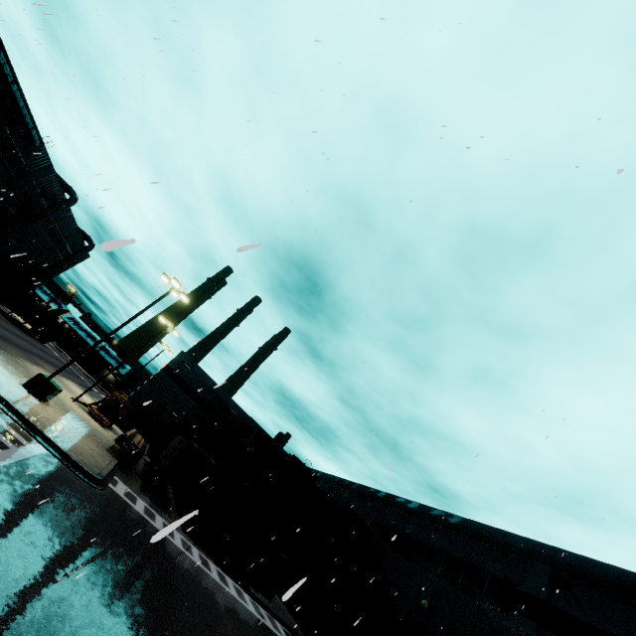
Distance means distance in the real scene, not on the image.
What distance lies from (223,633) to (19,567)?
28.7ft

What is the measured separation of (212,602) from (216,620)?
4.95 ft

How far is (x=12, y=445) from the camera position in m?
10.9

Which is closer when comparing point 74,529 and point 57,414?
point 74,529

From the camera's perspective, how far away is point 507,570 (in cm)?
1655

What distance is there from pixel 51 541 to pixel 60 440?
829 cm

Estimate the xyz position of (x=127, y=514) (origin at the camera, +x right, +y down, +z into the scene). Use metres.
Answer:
(-8.65, 8.93, 14.46)

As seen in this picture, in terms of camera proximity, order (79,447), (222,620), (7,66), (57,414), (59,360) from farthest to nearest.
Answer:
(59,360) > (7,66) > (57,414) > (79,447) > (222,620)

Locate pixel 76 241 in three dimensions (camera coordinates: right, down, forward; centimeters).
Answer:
(-4023, -1264, 5288)

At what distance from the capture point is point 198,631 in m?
10.2

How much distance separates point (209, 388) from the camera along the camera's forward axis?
41.8 m

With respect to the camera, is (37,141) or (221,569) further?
(37,141)

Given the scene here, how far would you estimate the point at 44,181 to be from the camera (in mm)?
38906

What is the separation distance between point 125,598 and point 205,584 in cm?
789

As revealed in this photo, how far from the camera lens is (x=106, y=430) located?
27828 millimetres

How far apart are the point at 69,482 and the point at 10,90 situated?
34400 millimetres

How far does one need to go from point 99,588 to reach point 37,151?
146ft

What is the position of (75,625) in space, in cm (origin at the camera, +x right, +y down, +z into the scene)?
(-479, 606, 627)

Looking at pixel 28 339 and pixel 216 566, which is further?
pixel 28 339

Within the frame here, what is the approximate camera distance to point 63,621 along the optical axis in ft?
20.0

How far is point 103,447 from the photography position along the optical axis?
826 inches

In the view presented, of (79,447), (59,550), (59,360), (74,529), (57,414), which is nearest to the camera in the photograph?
(59,550)

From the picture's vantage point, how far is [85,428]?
2155cm
